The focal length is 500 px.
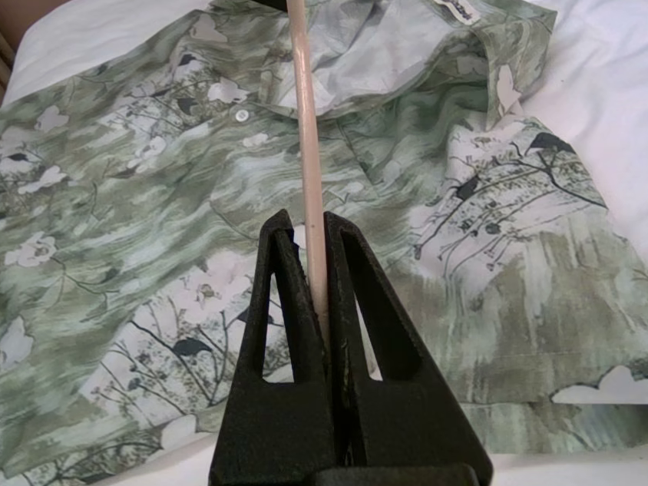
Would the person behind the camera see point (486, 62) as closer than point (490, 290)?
No

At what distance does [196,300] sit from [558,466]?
22.0cm

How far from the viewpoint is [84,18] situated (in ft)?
2.438

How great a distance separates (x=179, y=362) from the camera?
30.0cm

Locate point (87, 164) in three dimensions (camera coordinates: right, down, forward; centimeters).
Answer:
(-23.8, -7.8, 47.4)

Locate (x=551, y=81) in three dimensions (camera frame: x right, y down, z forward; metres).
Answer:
(0.164, -0.117, 0.375)

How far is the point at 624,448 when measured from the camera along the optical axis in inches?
8.59

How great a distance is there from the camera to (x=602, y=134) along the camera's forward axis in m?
0.329

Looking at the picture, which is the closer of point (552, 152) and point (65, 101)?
point (552, 152)

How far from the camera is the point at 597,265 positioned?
0.255m

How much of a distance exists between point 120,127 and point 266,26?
0.203 metres

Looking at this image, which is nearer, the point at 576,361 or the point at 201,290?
the point at 576,361

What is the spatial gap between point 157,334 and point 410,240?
0.172m

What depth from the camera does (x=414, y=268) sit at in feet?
0.986

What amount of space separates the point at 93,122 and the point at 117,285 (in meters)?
0.252

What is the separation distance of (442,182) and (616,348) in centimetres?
14.4

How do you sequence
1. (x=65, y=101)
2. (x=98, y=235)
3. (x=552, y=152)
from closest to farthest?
1. (x=552, y=152)
2. (x=98, y=235)
3. (x=65, y=101)

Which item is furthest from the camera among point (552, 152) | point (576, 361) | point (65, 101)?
point (65, 101)

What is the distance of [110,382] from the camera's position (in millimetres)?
291

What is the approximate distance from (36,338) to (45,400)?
49 mm

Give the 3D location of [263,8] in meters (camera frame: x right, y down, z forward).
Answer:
(-0.073, -0.278, 0.582)

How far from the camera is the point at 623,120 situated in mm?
332

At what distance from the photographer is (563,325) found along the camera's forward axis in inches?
9.28
